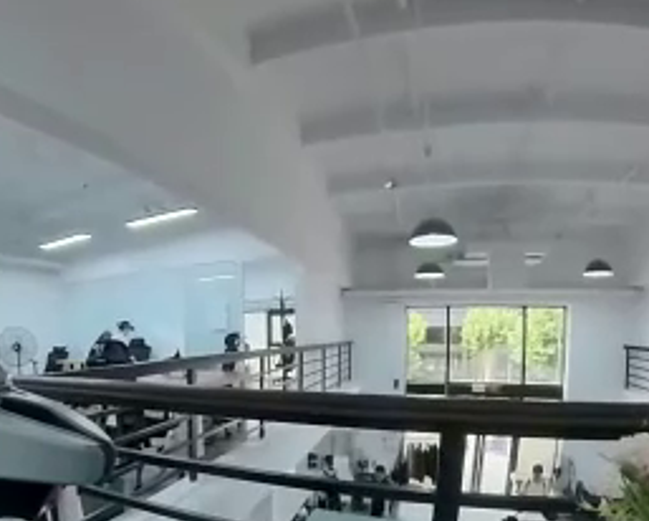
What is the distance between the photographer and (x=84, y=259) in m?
5.784

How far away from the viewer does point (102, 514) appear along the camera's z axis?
1.472 meters

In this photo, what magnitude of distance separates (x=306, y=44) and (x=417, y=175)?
2.742m

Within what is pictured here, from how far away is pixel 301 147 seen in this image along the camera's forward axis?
4.848 m

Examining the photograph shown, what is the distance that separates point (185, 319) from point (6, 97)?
181.94 inches

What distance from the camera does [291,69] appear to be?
12.474 feet

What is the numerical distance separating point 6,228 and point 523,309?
8523 mm

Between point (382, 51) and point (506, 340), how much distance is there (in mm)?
4909

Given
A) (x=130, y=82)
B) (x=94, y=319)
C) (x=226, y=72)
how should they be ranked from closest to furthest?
(x=130, y=82)
(x=226, y=72)
(x=94, y=319)

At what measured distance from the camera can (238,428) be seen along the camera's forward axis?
339.3 cm

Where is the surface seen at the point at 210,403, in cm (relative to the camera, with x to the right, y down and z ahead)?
(-30.1, 37.8, 93.7)

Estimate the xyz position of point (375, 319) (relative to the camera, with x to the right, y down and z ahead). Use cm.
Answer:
(90.2, 101.6, 673.9)

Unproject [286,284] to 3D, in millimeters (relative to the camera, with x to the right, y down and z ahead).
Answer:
(-543, 338, 5575)

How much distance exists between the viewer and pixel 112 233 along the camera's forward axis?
18.618 ft

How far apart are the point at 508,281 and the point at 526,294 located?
1.197 ft

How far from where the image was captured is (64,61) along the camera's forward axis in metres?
1.617

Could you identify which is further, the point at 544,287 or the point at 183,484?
the point at 544,287

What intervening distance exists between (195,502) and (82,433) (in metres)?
2.402

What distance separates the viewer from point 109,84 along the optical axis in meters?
1.921

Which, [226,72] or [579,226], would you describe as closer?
[226,72]

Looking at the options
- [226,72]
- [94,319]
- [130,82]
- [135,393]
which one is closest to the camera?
[135,393]

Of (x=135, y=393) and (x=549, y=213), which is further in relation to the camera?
(x=549, y=213)

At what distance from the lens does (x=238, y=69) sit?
3391 millimetres
